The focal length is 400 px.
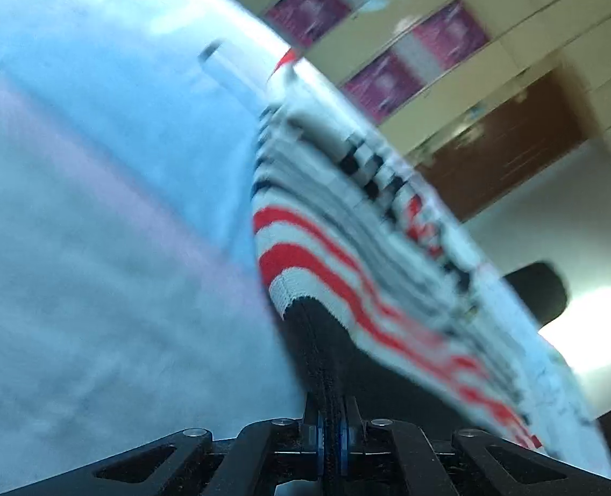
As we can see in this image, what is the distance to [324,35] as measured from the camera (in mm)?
2598

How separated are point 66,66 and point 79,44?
36mm

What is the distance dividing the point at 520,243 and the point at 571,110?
4.734 ft

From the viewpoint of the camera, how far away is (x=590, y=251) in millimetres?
2763

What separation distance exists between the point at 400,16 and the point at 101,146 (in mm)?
2922

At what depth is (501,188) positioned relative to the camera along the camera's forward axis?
146.66 inches

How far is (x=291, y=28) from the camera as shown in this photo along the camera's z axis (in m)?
2.572

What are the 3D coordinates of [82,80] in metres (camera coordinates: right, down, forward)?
(-0.117, -0.092, 0.177)

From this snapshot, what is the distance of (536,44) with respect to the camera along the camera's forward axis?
8.048ft

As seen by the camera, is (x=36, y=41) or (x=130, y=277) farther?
(x=36, y=41)

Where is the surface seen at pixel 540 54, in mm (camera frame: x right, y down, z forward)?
(1750, -1586, 2491)

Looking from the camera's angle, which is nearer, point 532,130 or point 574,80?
point 574,80

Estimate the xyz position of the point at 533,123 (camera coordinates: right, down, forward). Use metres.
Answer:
(2.094, -1.254, 3.259)

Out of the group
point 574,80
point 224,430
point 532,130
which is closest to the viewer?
point 224,430

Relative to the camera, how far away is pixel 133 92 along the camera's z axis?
204 mm

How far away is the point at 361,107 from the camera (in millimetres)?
2914

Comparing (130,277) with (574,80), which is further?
(574,80)

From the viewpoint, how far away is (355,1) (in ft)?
8.004

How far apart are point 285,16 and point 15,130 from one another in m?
2.879

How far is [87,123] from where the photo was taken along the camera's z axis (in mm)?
159

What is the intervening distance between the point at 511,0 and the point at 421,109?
116.2cm

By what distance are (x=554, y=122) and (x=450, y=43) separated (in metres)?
1.472

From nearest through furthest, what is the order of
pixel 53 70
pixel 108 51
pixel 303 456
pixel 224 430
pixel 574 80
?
pixel 303 456, pixel 224 430, pixel 53 70, pixel 108 51, pixel 574 80
